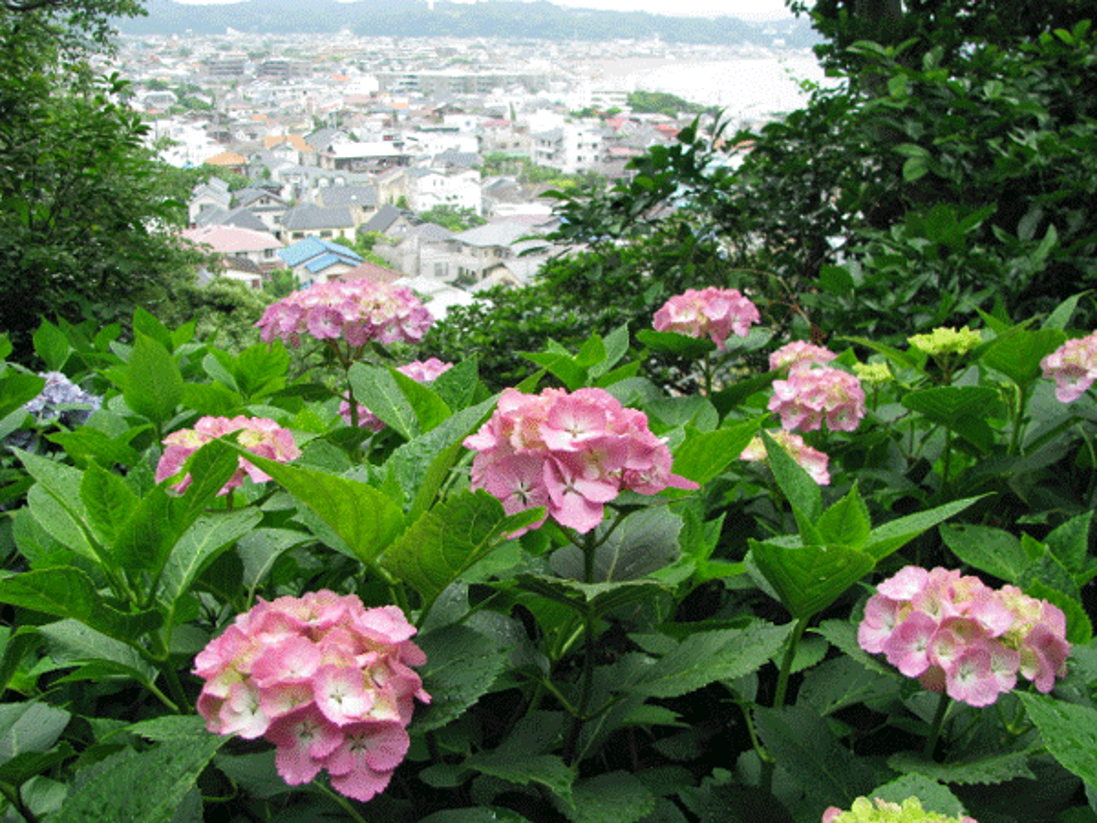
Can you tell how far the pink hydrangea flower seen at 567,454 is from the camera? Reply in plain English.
The pink hydrangea flower seen at 567,454 appears at a camera distance of 34.3in.
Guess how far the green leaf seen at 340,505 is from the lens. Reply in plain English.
The green leaf seen at 340,505 has a depth from the camera of 33.9in.
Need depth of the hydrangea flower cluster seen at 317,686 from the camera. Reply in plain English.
In camera coordinates, the hydrangea flower cluster seen at 317,686 has a depth of 33.4in.
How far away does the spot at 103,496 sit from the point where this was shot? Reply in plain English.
The spot at 103,496 is at a depth of 35.2in.
